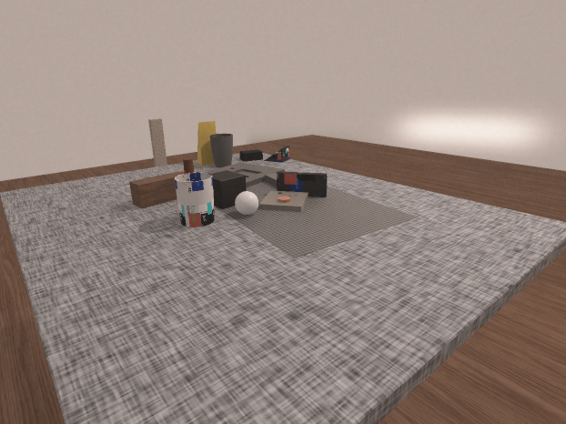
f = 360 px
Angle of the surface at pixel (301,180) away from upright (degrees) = 0
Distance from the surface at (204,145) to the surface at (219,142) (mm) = 96
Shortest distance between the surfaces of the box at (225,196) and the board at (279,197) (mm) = 49
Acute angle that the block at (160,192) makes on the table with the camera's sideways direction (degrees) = 47
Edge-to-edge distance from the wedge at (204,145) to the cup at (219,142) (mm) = 12
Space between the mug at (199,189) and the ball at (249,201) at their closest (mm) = 51
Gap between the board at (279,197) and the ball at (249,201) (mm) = 17
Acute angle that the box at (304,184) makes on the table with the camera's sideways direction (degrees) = 12
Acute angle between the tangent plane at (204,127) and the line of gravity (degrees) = 1
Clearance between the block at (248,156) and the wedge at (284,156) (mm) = 13
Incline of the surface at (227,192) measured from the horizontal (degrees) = 90
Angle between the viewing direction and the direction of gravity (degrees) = 70
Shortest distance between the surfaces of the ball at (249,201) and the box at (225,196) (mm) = 44
